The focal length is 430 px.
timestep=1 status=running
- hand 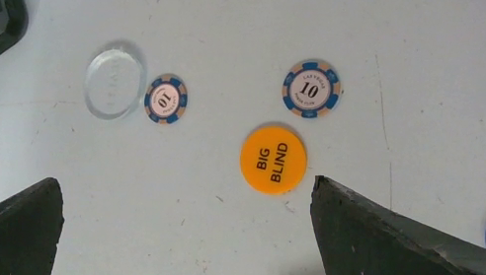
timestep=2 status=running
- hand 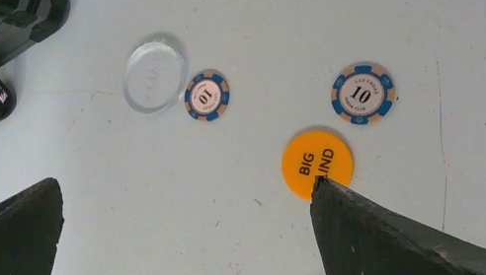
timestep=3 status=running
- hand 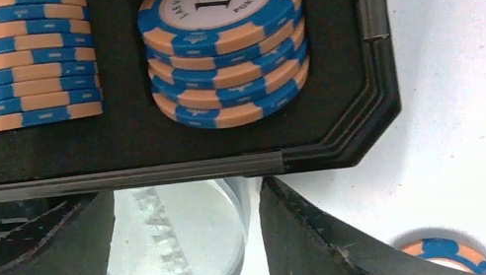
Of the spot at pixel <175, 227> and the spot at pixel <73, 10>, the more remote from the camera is the spot at pixel <175, 227>.
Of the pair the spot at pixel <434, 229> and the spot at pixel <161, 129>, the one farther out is the spot at pixel <434, 229>.
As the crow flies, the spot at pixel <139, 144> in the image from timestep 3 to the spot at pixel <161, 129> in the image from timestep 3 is seven millimetres.
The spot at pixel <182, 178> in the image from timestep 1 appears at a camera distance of three hundred thirty-nine millimetres.
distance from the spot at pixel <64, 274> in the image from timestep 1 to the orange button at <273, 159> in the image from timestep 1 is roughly two hundred twenty-four millimetres
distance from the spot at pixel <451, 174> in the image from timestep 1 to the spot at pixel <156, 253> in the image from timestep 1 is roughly two hundred twenty millimetres
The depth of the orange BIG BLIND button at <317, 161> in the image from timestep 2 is three hundred four millimetres.
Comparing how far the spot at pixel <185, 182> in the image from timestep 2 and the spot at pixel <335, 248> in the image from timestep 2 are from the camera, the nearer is the spot at pixel <335, 248> in the image from timestep 2.
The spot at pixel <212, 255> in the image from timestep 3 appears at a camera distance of one hundred fifty-seven millimetres.
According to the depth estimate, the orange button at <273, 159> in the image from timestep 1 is three hundred fifteen millimetres from the camera.
